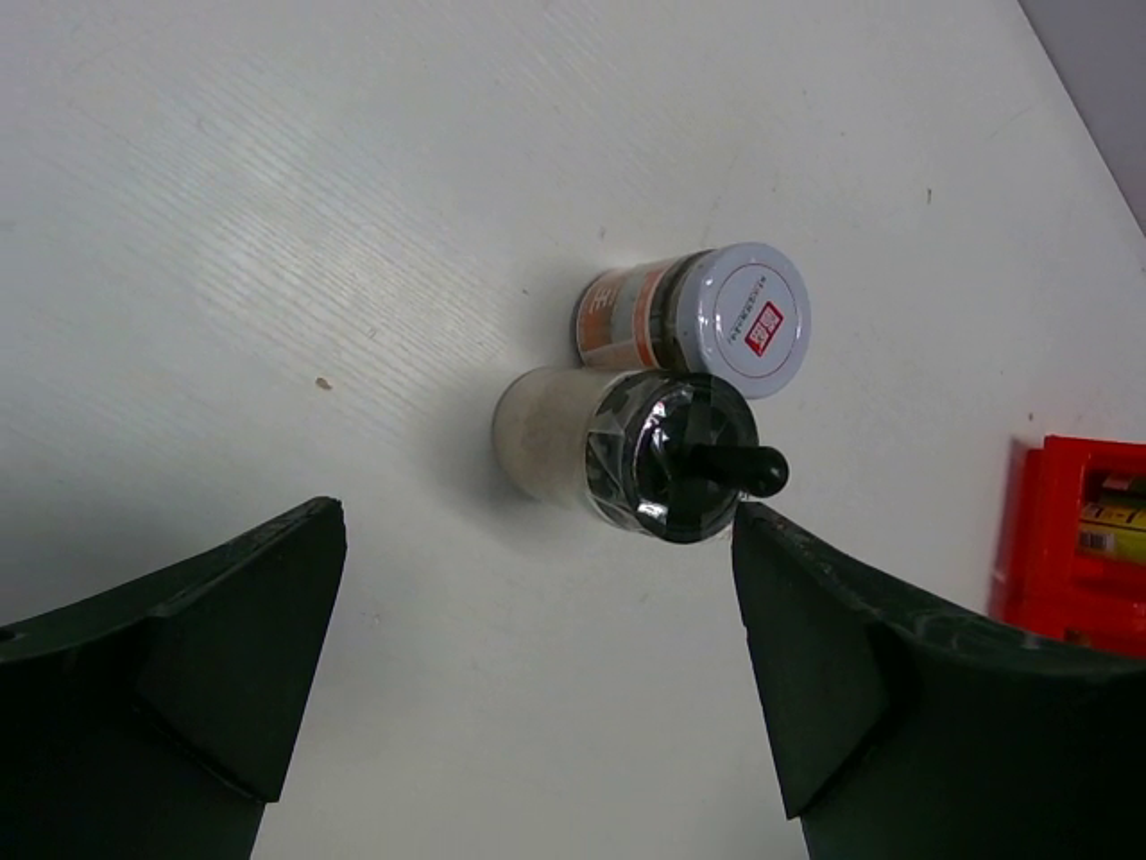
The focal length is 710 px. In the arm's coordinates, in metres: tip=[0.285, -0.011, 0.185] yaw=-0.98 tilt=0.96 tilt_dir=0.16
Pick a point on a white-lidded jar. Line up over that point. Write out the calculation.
White-lidded jar: at (726, 312)
Spot straight below the gripper: (342, 461)
Error right in the image: about 0.118 m
Error up in the image: about 0.058 m
Image right, in the arm's axes = (cos(yaw), sin(yaw)) = (cos(-0.98), sin(-0.98)) = (0.557, -0.830)
Image up, in the arm's axes = (-sin(yaw), cos(yaw)) = (0.830, 0.557)
Move = error right * image right + error up * image up = 0.118 * (0.557, -0.830) + 0.058 * (0.830, 0.557) = (0.114, -0.066) m
New position = tip + move = (0.285, -0.011) + (0.114, -0.066) = (0.399, -0.077) m
Distance to move = sqrt(0.114^2 + (-0.066)^2) = 0.132 m
Lined up to begin with (within 0.02 m)? 0.132 >= 0.02, so no
